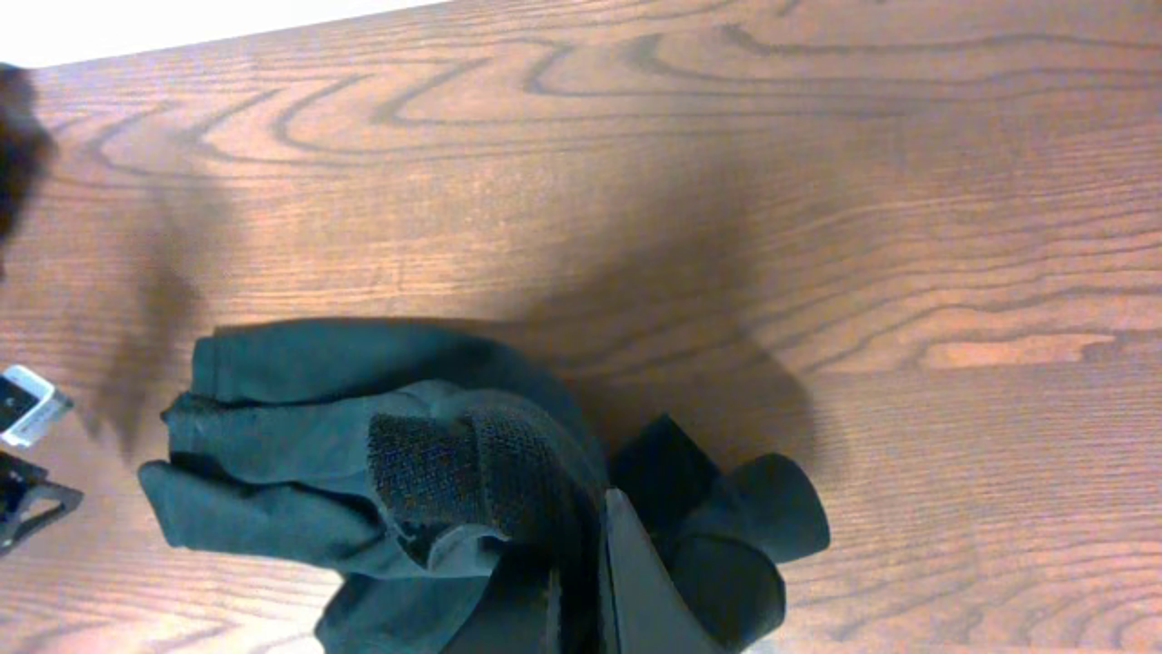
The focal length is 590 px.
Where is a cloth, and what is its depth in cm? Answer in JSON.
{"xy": [389, 455], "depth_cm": 9.3}
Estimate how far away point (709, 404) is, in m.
0.432
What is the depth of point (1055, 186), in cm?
41.5
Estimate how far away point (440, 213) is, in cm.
49.7
